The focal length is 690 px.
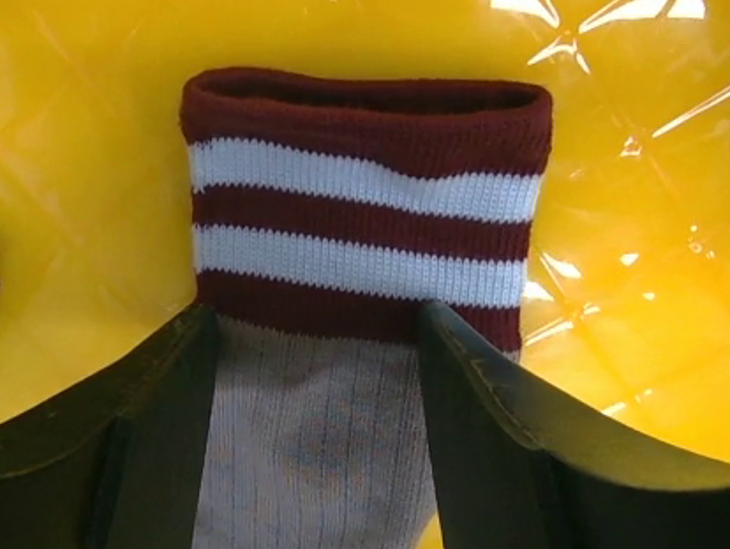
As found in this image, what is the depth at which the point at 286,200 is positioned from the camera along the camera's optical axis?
135mm

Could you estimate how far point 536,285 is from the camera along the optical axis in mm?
148

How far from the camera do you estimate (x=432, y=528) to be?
0.587ft

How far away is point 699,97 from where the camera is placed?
13.0 centimetres

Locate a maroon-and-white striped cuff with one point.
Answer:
(364, 189)

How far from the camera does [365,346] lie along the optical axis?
147 mm

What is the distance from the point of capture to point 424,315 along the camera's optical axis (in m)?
0.142

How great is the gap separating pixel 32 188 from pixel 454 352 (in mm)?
97

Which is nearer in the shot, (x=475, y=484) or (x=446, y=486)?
(x=475, y=484)

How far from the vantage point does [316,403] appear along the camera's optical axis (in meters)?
0.152

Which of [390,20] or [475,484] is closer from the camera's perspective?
[475,484]

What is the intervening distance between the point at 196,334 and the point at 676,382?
104mm

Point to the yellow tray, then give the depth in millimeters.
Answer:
(55, 76), 133 millimeters

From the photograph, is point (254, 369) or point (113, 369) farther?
point (254, 369)

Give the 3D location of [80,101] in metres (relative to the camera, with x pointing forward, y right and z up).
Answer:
(0.135, -0.058, 0.035)

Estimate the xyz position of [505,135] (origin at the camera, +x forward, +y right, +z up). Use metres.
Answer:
(0.125, 0.025, 0.025)

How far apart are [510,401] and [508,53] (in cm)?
6.7

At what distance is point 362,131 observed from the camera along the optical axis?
0.417ft
